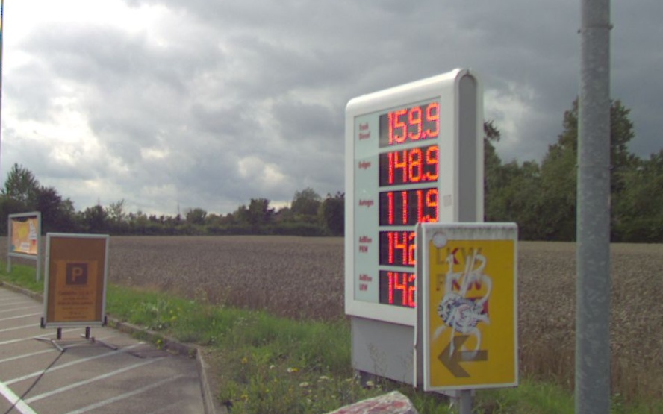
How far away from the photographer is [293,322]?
973 centimetres

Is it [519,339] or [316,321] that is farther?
[316,321]

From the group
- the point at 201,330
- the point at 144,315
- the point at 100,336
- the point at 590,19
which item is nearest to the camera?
the point at 590,19

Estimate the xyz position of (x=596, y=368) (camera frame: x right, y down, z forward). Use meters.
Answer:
(2.42, 1.49, 7.62)

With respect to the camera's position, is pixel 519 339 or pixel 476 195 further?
pixel 476 195

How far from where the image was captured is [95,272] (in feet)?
32.1

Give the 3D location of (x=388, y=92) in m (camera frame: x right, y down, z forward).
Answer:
(0.46, -0.95, 6.64)

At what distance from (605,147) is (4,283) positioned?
18.8 meters

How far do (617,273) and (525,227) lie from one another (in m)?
0.62

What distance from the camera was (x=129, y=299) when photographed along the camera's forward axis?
44.6 ft

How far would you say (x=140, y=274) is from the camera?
18.6 metres

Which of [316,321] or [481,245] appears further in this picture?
[316,321]

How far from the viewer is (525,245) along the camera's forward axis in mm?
4883

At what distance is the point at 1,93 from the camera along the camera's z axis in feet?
76.3

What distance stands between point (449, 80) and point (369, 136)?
105 centimetres

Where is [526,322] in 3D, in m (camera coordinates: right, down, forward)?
(1.15, 0.69, 4.86)

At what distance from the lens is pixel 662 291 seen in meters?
12.2

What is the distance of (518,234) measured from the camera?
486 cm

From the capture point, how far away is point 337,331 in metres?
9.00

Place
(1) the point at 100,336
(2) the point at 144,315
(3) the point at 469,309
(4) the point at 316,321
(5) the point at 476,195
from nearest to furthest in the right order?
(3) the point at 469,309
(5) the point at 476,195
(4) the point at 316,321
(1) the point at 100,336
(2) the point at 144,315

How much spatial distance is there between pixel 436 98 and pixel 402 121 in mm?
432

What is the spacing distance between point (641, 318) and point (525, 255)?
5.12m

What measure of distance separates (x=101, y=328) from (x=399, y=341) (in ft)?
16.6
